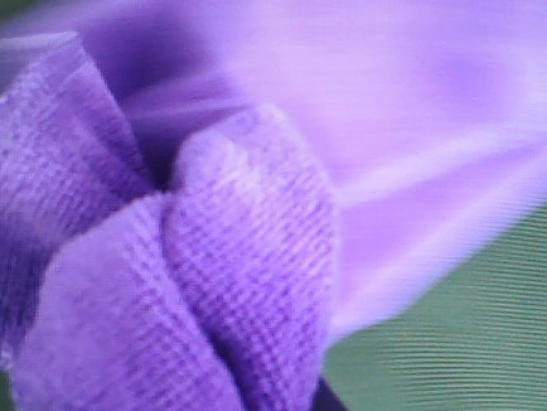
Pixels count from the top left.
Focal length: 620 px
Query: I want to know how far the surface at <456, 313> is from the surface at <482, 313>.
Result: about 1.1 cm
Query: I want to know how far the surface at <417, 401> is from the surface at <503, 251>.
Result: about 6.7 cm
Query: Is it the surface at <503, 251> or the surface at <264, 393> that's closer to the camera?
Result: the surface at <264, 393>
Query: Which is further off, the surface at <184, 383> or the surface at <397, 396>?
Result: the surface at <397, 396>
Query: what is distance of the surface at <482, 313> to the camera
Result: about 24.9 cm
